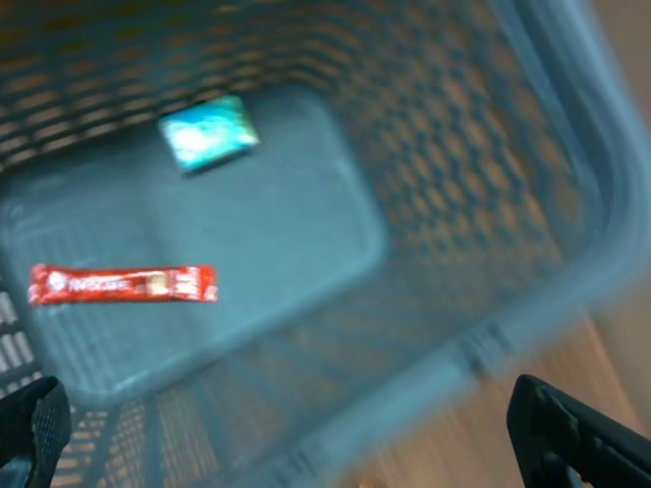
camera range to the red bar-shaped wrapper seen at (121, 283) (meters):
0.383
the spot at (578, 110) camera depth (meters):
0.282
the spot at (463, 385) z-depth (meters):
0.209
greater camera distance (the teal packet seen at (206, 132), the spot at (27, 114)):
teal packet seen at (206, 132)
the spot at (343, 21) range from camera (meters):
0.385
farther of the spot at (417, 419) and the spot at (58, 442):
spot at (417, 419)
